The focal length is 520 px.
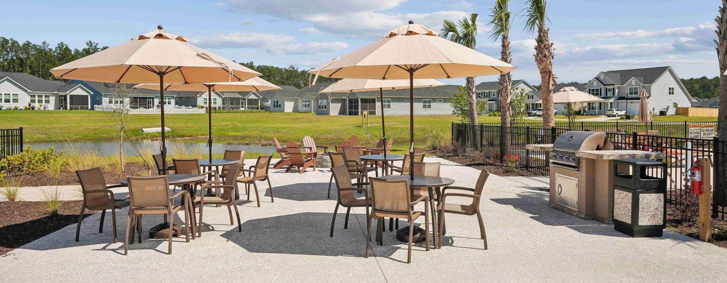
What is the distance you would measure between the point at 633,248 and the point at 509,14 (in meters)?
13.5

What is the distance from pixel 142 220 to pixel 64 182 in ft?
18.5

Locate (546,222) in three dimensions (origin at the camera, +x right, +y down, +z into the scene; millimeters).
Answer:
(2690, 1186, 7641)

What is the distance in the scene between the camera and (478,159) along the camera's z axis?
1691 cm

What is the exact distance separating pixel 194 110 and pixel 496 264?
65.5 meters

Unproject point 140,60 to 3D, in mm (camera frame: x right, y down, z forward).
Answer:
(-2698, -984, 6277)

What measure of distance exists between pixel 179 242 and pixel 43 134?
38217 mm

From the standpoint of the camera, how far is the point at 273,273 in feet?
16.8

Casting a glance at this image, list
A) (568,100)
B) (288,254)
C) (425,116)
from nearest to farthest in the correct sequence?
(288,254), (568,100), (425,116)

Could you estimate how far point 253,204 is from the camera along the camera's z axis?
9219 mm

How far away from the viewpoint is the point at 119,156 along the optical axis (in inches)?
682

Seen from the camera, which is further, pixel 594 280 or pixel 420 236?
pixel 420 236

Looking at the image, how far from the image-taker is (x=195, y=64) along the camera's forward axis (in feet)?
21.5

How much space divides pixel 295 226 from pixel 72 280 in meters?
3.01

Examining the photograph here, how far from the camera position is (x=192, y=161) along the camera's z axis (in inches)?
327

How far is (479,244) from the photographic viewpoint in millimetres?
6289

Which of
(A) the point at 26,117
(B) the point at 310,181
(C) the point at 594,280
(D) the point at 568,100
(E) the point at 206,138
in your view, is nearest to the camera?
(C) the point at 594,280

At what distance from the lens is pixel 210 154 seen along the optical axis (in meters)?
9.86

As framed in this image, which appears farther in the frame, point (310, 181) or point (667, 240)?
point (310, 181)

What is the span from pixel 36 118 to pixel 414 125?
3504 cm

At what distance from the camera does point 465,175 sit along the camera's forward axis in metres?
13.7

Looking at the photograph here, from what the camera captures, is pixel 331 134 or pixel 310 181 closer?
pixel 310 181

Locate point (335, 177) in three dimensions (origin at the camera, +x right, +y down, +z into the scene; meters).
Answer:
(-0.38, 0.48, 6.89)
